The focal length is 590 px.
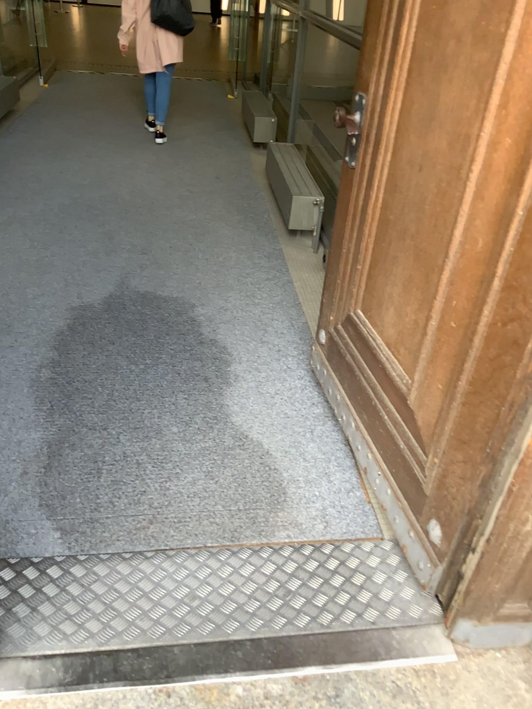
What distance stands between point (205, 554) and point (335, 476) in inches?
21.3

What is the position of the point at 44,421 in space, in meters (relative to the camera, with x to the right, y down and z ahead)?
(-0.81, 0.25, 2.12)

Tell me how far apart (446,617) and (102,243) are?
2715 mm

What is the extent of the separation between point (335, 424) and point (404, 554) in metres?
0.63

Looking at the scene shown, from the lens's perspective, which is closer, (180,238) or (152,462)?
(152,462)

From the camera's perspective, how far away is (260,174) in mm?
4754

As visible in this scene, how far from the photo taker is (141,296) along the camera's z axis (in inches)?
116

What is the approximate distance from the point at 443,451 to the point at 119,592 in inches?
36.3

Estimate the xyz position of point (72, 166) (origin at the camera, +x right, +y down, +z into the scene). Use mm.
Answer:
(-1497, -1430, 4508)

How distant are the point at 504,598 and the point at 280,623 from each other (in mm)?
551

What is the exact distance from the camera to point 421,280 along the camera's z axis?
151cm

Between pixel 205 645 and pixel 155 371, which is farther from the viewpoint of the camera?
pixel 155 371

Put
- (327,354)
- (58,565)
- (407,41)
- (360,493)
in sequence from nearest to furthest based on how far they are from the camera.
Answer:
(407,41) < (58,565) < (360,493) < (327,354)

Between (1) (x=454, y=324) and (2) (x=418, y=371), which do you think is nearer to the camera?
(1) (x=454, y=324)

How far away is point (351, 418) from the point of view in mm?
2023

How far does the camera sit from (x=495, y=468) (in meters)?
1.25

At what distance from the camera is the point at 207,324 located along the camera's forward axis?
2.78 m

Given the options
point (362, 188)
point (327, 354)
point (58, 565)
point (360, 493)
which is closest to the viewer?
point (58, 565)

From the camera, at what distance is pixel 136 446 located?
2064mm

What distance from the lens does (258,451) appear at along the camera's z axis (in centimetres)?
209

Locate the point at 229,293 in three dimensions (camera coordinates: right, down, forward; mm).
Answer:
(-192, -305, 3041)

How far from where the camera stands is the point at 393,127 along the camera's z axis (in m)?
1.60

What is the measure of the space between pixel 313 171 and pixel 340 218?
213 centimetres
